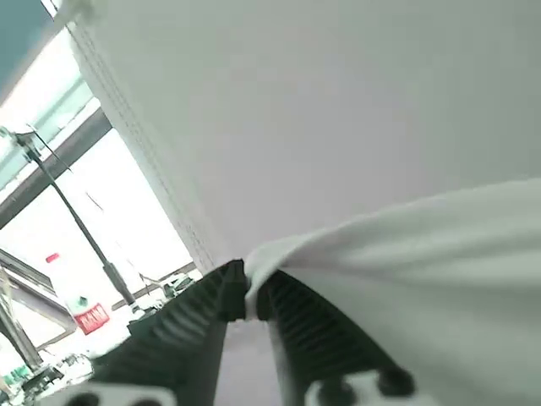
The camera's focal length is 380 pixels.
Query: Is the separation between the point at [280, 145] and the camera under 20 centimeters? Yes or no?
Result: No
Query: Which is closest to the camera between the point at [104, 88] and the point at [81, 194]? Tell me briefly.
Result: The point at [104, 88], it seems.
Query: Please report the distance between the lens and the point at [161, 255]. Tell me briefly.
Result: Looks like 213.5 centimeters.
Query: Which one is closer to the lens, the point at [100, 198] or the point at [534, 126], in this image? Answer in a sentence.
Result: The point at [534, 126] is in front.
